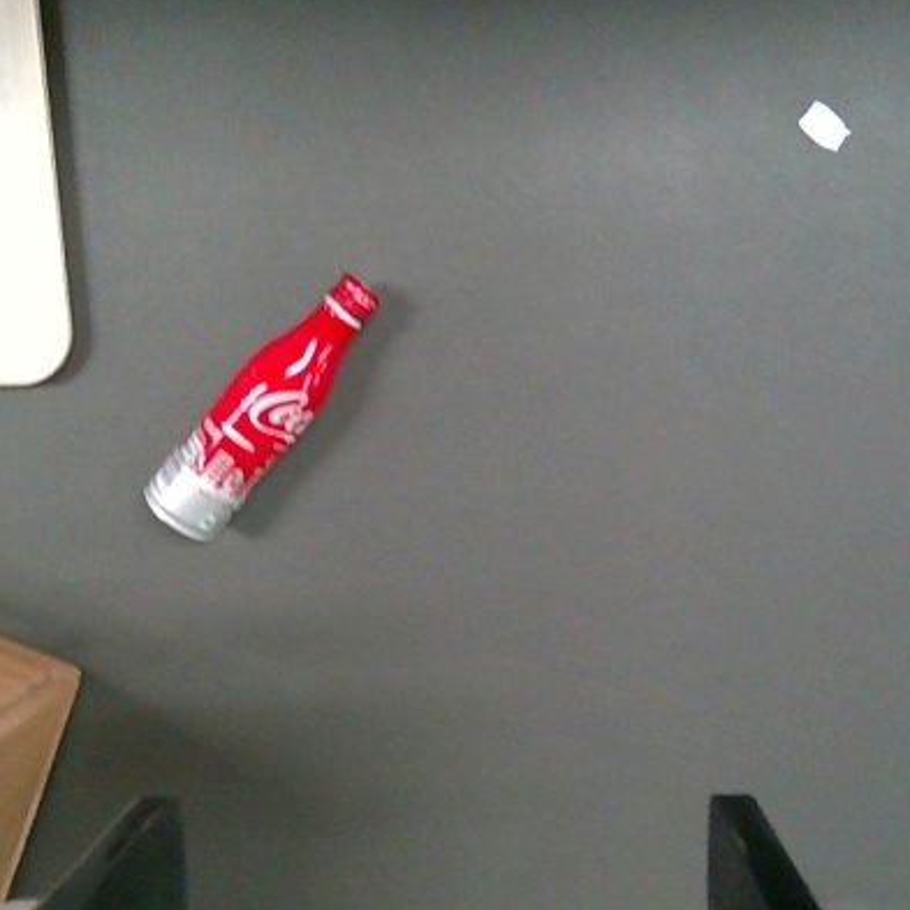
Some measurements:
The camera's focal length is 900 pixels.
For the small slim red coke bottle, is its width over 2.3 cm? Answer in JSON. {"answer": true}
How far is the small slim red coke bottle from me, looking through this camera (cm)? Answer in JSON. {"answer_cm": 52.3}
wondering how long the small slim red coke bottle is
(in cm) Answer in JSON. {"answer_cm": 18.8}
